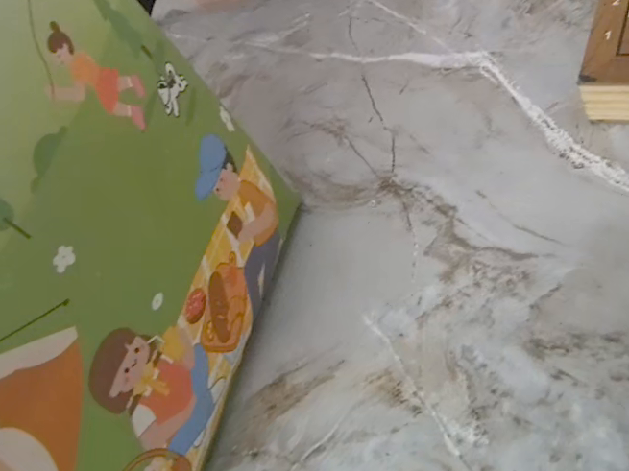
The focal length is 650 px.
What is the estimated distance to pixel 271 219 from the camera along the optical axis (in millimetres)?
378

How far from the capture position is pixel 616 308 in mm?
267

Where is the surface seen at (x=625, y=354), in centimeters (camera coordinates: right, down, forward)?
(13.1, 4.8, 25.5)

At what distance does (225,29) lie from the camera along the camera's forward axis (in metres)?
0.564

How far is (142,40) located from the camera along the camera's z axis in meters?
0.301

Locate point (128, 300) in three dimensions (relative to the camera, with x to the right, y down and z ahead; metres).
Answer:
(-0.070, 0.023, 0.288)

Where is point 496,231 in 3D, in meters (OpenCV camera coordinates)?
(0.094, -0.002, 0.321)

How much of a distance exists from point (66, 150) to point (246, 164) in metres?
0.111

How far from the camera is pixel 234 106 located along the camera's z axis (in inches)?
19.58

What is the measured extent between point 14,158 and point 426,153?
0.210 meters

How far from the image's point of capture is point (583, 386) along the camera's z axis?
0.853 ft

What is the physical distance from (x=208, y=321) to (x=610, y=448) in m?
0.189

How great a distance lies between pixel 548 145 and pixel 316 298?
149mm

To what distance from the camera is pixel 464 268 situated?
32.1cm

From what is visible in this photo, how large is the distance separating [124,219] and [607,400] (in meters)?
0.208

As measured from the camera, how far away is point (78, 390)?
27.3 cm

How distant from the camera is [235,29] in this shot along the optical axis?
1.823 feet

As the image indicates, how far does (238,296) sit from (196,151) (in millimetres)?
73
